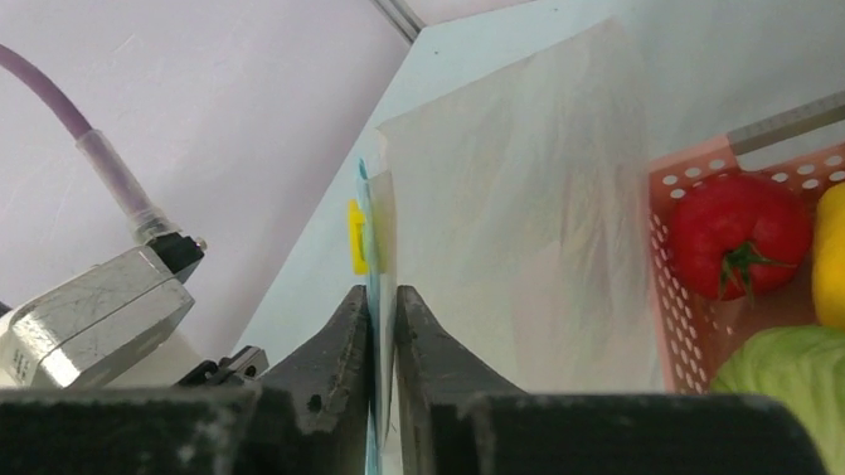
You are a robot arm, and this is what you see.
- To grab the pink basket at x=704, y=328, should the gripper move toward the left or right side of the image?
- Right
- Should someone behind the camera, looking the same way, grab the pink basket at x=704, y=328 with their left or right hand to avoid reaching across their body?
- Right
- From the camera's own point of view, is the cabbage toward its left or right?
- Right
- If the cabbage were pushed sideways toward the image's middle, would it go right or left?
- Left
